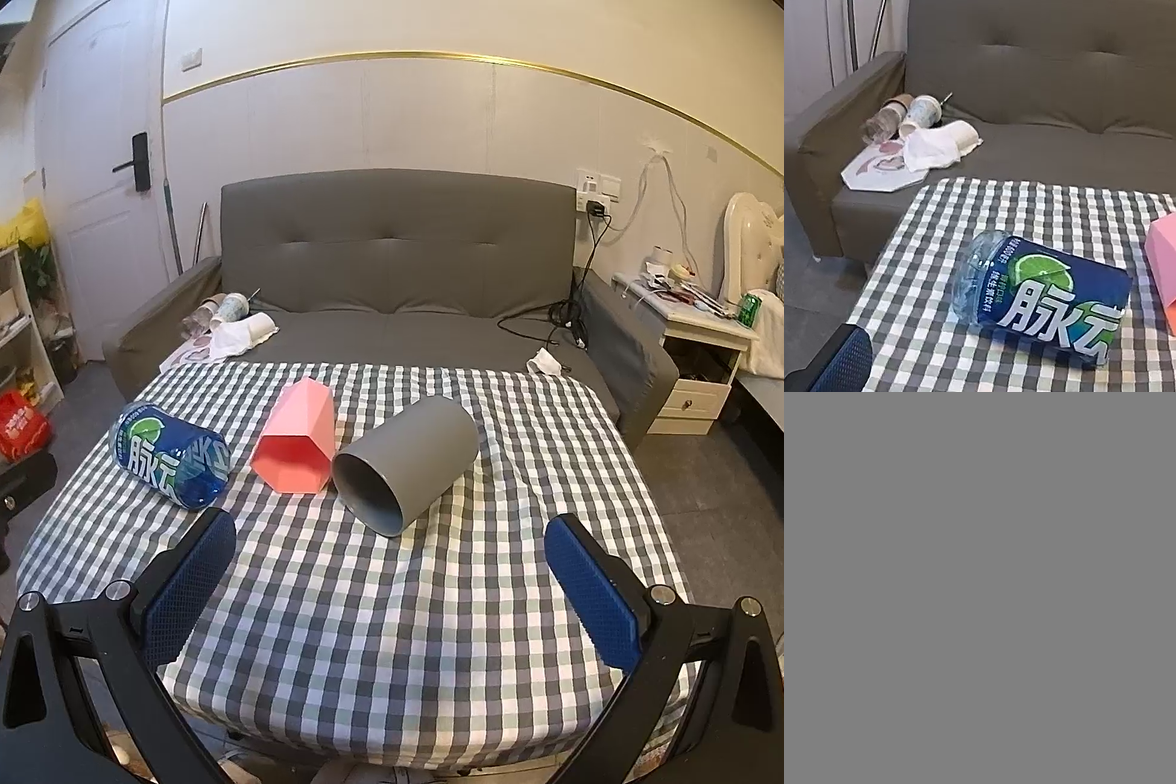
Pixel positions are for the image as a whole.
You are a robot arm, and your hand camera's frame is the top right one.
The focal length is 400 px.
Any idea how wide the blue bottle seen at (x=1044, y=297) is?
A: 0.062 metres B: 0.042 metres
A
